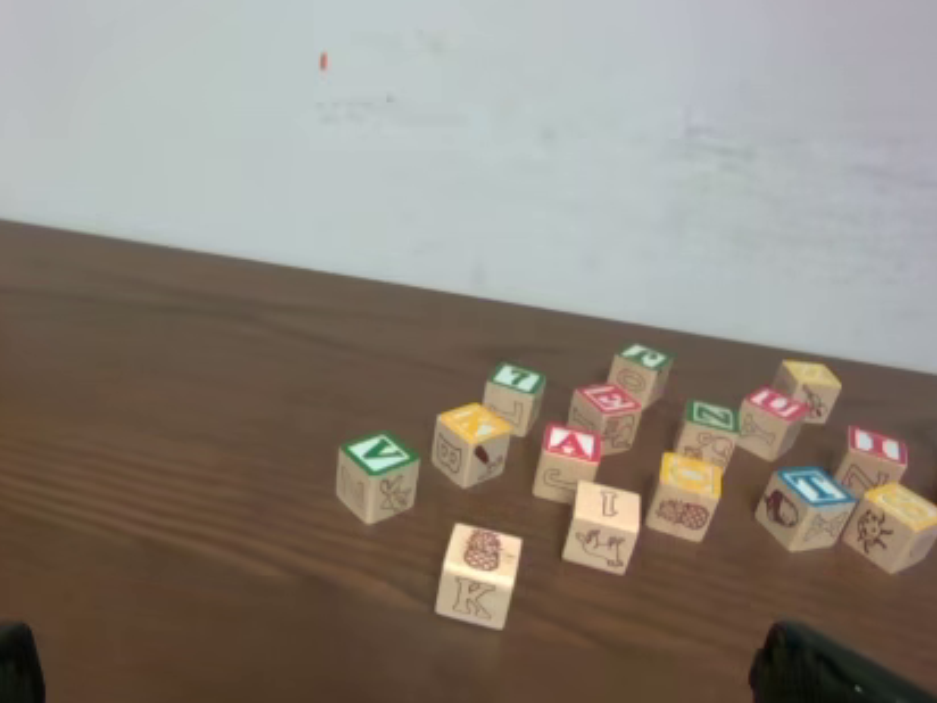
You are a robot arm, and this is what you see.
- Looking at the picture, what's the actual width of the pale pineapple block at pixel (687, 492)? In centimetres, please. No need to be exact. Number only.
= 3
